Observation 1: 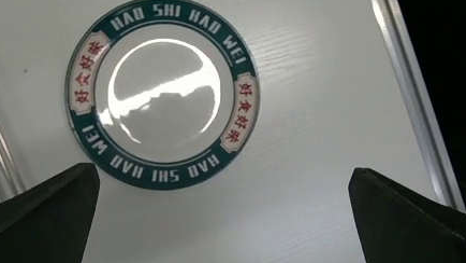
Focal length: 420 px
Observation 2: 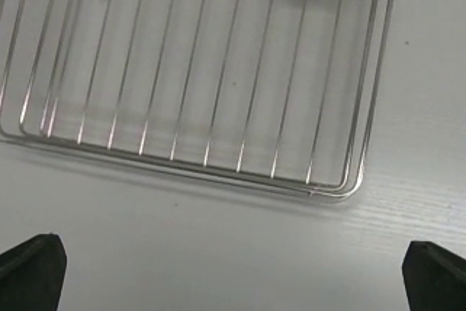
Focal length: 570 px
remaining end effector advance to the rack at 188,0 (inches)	15.3
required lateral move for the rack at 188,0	left
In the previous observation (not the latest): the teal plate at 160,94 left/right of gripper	left
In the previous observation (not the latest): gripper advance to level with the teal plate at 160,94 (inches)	7.9
